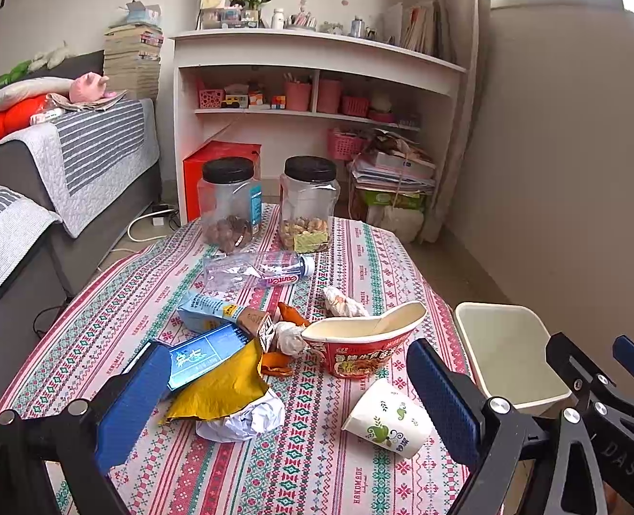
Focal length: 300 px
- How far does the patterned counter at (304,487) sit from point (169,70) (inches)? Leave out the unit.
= 58.9
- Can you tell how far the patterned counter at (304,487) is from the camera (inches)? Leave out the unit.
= 8.9
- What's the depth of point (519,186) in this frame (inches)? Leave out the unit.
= 31.4
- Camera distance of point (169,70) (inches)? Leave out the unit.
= 40.7
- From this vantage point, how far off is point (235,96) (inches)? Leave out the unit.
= 42.1
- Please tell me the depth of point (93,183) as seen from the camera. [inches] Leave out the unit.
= 27.4
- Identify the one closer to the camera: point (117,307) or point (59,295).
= point (117,307)
